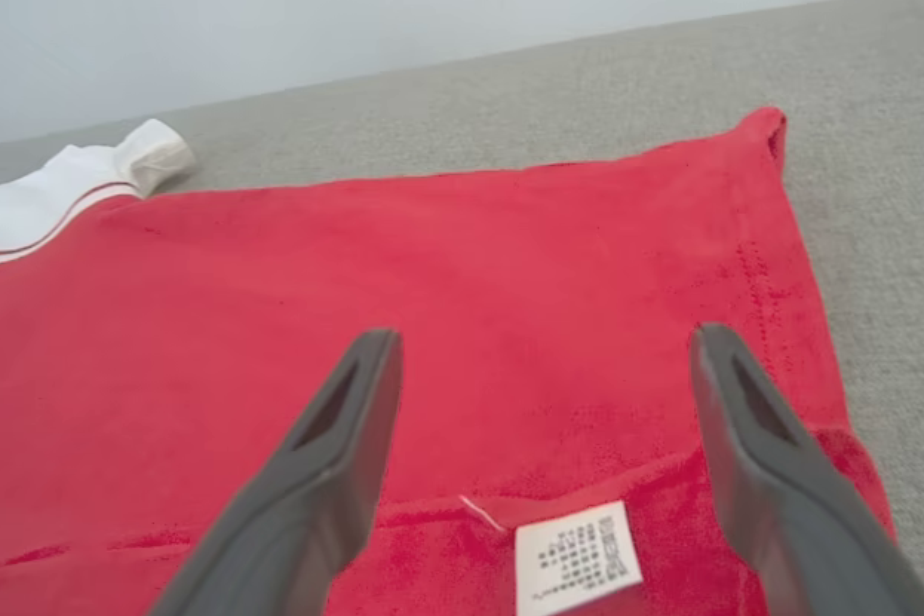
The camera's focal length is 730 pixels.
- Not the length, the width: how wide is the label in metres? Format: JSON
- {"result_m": 0.029}
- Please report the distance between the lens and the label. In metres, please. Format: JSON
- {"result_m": 0.168}
